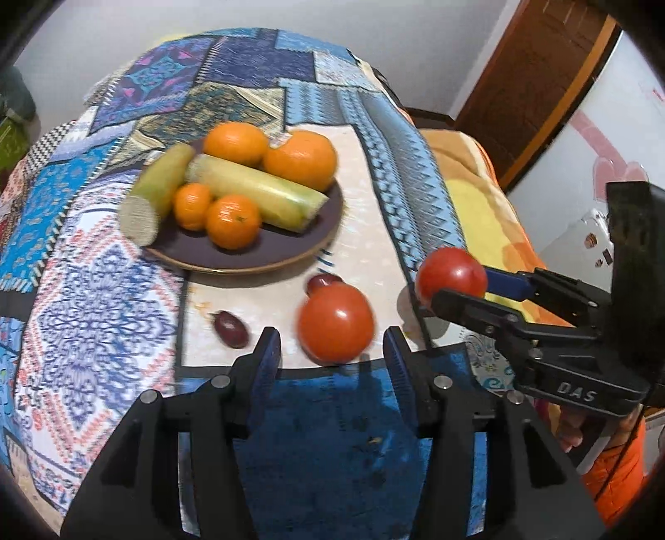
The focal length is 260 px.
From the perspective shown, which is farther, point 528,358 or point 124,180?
point 124,180

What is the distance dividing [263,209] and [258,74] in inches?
13.47

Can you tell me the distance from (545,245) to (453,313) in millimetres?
1130

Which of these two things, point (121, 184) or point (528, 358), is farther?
point (121, 184)

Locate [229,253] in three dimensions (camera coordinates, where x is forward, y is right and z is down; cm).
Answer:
(16.6, -7.2, -1.0)

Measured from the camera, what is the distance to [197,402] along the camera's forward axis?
6.3 centimetres

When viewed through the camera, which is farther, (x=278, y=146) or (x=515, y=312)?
(x=278, y=146)

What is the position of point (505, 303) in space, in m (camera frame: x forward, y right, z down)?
(0.207, 0.166, 0.034)

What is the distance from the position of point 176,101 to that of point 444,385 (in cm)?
45.8

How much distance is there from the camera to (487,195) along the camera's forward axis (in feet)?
0.931

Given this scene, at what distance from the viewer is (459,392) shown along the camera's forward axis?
0.068 m

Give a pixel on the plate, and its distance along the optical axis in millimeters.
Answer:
(249, 253), 172 millimeters

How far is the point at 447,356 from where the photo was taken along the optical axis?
0.575ft

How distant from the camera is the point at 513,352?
0.087 metres

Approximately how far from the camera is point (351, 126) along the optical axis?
12.20 inches

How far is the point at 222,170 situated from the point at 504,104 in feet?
7.044

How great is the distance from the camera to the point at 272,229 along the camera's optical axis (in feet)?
0.646

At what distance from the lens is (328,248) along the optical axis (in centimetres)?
20.7
